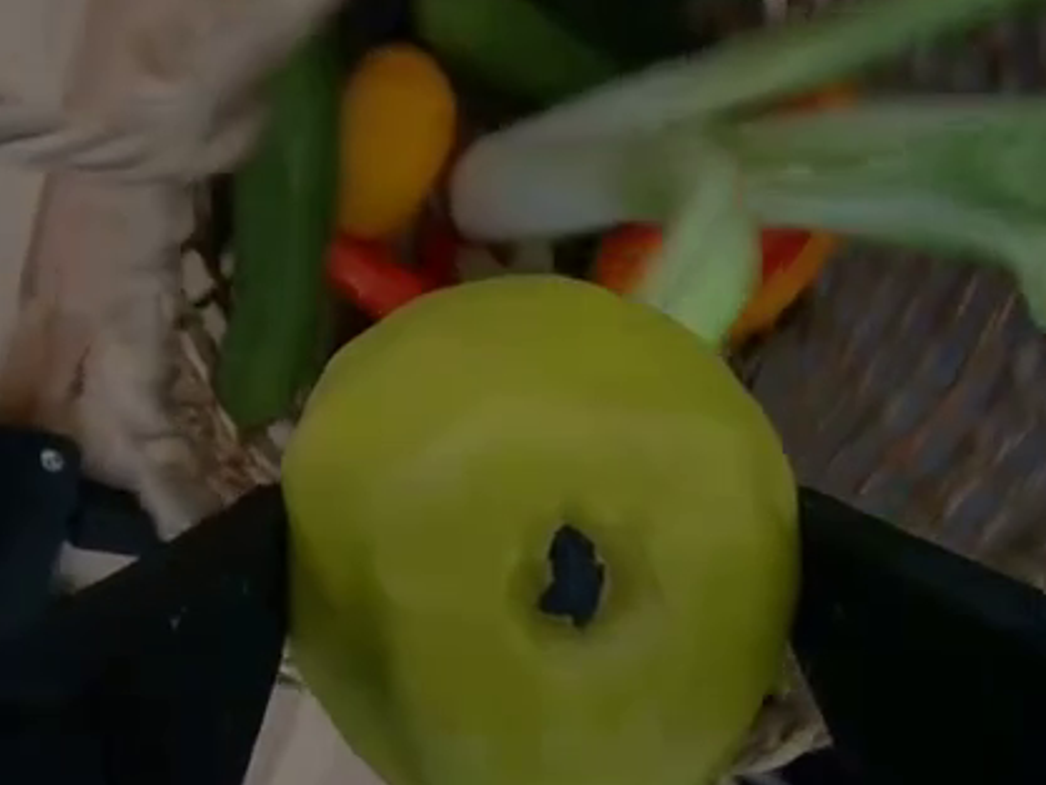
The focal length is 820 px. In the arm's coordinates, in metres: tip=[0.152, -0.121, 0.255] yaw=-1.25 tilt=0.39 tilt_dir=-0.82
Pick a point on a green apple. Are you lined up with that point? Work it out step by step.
Green apple: at (538, 547)
Going straight down, the gripper lands at: (542, 532)
Gap right in the picture ≈ -0.010 m
Gap up in the picture ≈ 0.007 m
Picture right, in the arm's axes = (cos(yaw), sin(yaw)) = (cos(-1.25), sin(-1.25)) = (0.315, -0.949)
Picture up, in the arm's axes = (-sin(yaw), cos(yaw)) = (0.949, 0.315)
Move = gap right × picture right + gap up × picture up = -0.010 × (0.315, -0.949) + 0.007 × (0.949, 0.315) = (0.003, 0.012) m
Goal = tip + move = (0.152, -0.121) + (0.003, 0.012) = (0.155, -0.109) m
Length of the move = √(0.003² + 0.012²) = 0.012 m
Lined up (within 0.02 m)? 0.012 < 0.02, so yes
